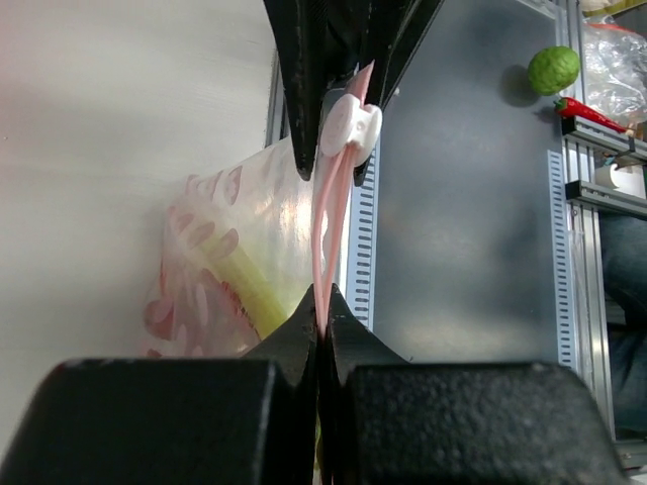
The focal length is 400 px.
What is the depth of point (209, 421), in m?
0.031
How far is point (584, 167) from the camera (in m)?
0.723
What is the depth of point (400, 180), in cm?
54.4
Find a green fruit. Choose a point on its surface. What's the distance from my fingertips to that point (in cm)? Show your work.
Where the fingertips would meet: pixel (322, 292), depth ≈ 14.9 cm
Green fruit: pixel (553, 70), depth ≈ 63.8 cm
Ahead = object depth - fingertip depth = 63.8 - 14.9 = 48.9 cm
Right of the fingertips ≈ 37.2 cm
Down from the fingertips ≈ -30.4 cm
Total distance = sqrt(ahead^2 + right^2 + down^2) = sqrt(48.9^2 + 37.2^2 + (-30.4)^2) = 68.6 cm
